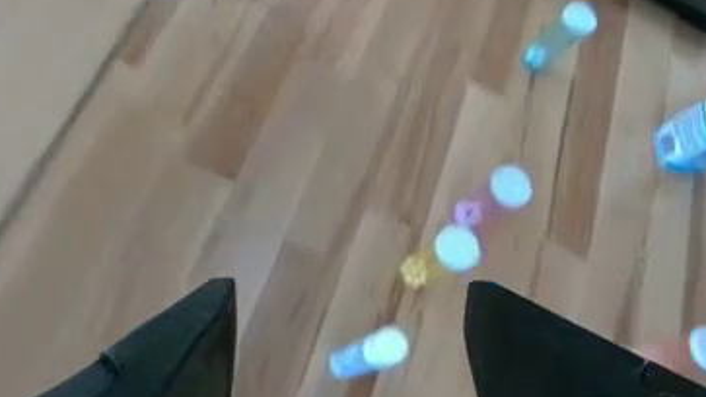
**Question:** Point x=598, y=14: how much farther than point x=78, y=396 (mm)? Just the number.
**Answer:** 539

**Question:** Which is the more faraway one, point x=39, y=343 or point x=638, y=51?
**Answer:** point x=638, y=51

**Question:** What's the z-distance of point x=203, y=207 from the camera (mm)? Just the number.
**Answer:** 391

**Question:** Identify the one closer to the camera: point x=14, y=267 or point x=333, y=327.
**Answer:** point x=14, y=267

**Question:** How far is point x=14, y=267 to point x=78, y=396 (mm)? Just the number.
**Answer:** 319

